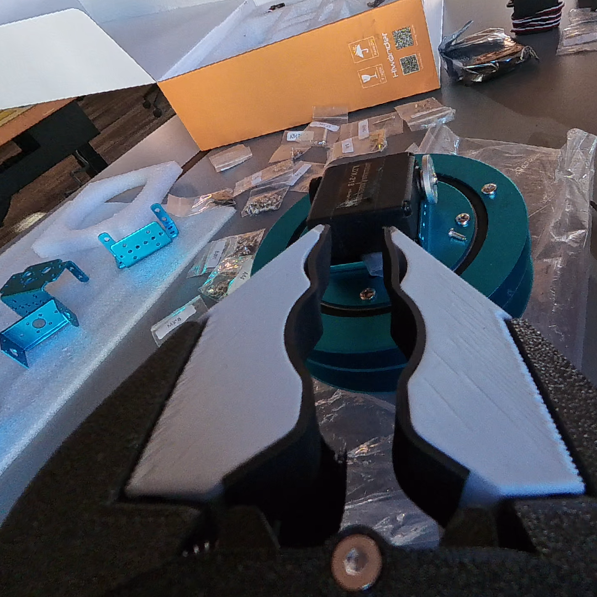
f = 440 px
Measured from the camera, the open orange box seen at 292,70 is 435 millimeters away.
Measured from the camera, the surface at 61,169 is 3328 millimeters away.
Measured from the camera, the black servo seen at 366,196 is 163 millimeters away.
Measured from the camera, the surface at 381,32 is 386 millimeters away.
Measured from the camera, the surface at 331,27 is 395 millimeters away.
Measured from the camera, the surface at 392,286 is 115 millimeters away.
